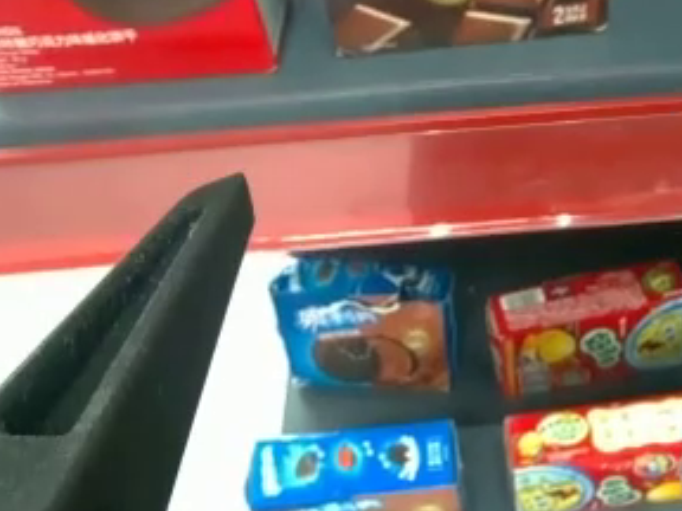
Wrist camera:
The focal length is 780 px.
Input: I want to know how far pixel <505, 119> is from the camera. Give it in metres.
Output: By my estimate, pixel <505, 119> is 0.225m from the camera.
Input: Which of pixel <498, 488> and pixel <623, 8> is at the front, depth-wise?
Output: Checking pixel <498, 488> against pixel <623, 8>, the one with less depth is pixel <623, 8>.
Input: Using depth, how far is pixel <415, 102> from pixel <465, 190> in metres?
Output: The Euclidean distance from pixel <415, 102> to pixel <465, 190> measures 0.031m.
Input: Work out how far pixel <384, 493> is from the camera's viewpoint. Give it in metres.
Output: The distance between the lens and pixel <384, 493> is 0.472m.
